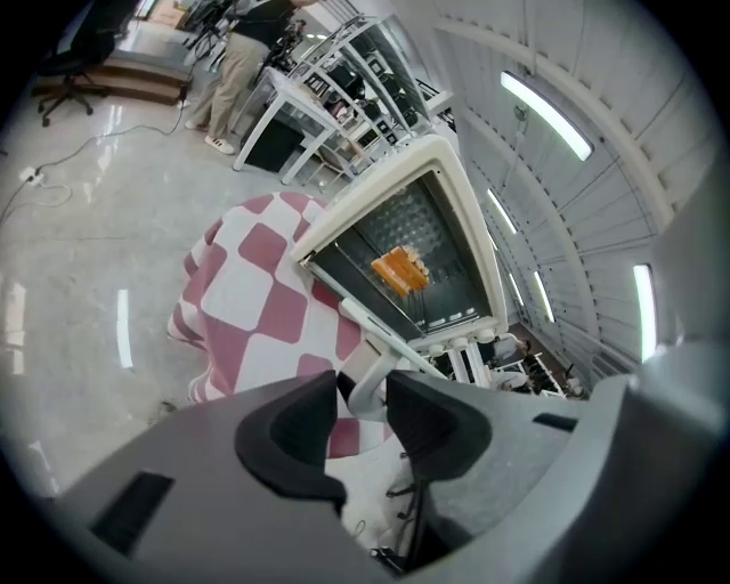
how much farther the spot at (248, 173) is than the spot at (268, 228):
86.5 centimeters
depth at the spot at (285, 321):
22.5 centimeters
true distance the spot at (285, 321) to the spot at (268, 228):
15.9 centimeters
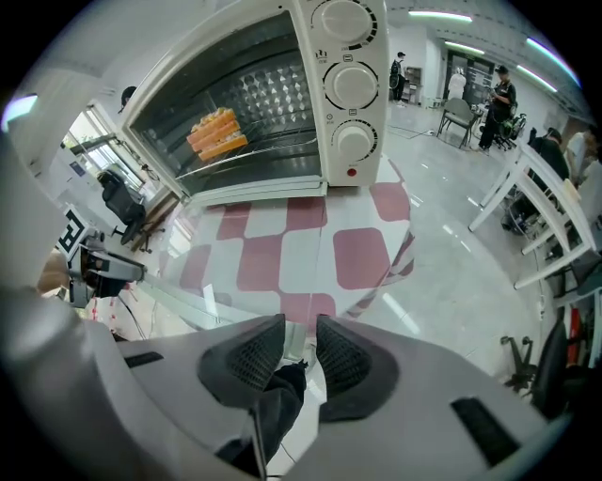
how much farther the spot at (196, 219) is than the spot at (209, 310):
10.5 centimeters
depth at the spot at (414, 311):
65.4 centimeters
true distance the spot at (288, 192) to the spot at (209, 310):
21.4 centimeters
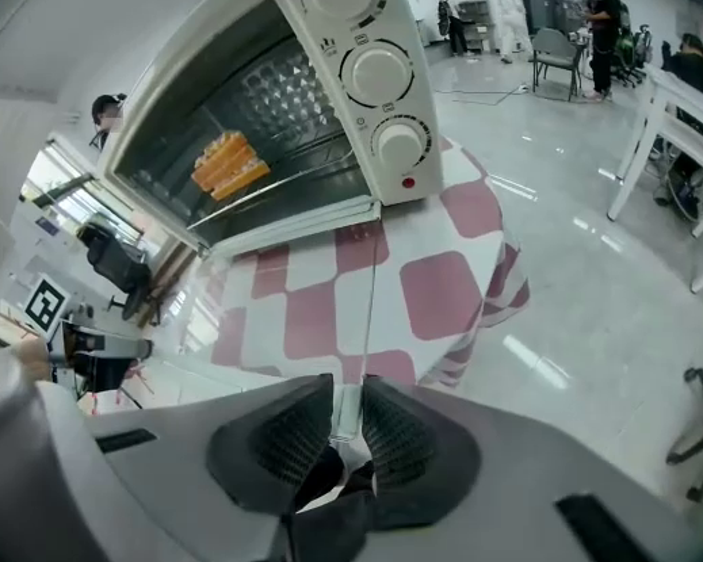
how much farther the spot at (512, 144) is than the spot at (377, 111):
103.2 centimeters
depth at the spot at (346, 262):
23.9 centimeters
true distance the spot at (377, 111) to the spot at (346, 262):
15.7 centimeters
